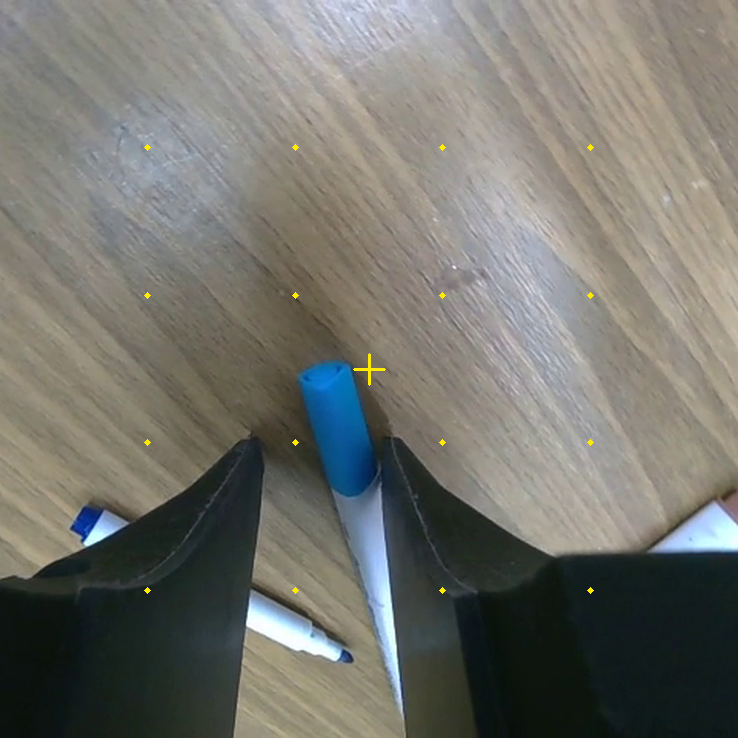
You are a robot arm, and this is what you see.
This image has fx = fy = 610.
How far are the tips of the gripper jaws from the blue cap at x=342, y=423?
About 1.4 centimetres from the blue cap at x=342, y=423.

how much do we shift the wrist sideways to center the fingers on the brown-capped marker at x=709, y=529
9.9 centimetres to the right, more or less.

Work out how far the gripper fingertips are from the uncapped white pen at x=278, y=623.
That's about 5.4 centimetres.

